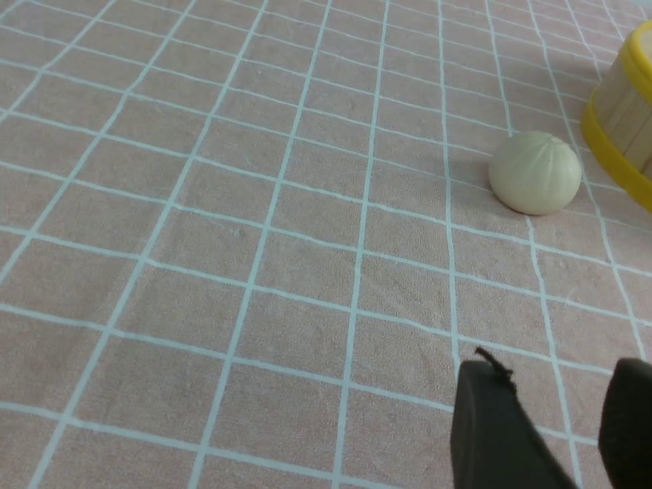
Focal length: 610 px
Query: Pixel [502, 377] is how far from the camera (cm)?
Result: I'd say 11 cm.
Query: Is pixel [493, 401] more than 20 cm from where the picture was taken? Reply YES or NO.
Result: NO
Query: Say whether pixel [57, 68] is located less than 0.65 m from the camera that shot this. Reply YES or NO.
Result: YES
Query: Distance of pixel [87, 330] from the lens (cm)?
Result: Pixel [87, 330] sits about 24 cm away.
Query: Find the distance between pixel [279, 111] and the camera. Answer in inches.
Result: It's about 15 in away.
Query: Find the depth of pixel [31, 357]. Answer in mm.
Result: 228 mm or so.
